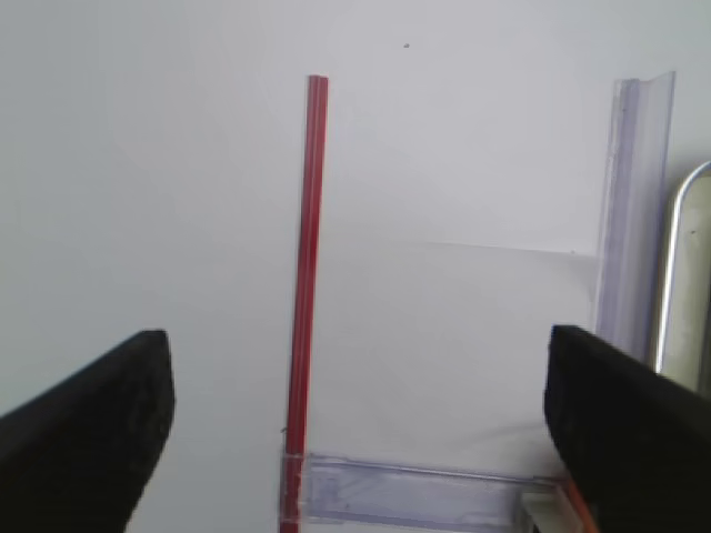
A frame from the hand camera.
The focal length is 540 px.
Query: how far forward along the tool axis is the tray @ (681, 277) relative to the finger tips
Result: 16.1 centimetres
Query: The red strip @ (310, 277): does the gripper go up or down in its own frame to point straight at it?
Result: down
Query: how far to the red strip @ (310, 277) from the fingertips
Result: 18.3 centimetres
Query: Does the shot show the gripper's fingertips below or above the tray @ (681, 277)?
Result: below
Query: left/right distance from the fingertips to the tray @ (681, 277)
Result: right 17.3 centimetres
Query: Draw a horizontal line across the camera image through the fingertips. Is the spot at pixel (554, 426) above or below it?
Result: below
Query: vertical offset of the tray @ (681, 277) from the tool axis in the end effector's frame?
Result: down 5.4 centimetres
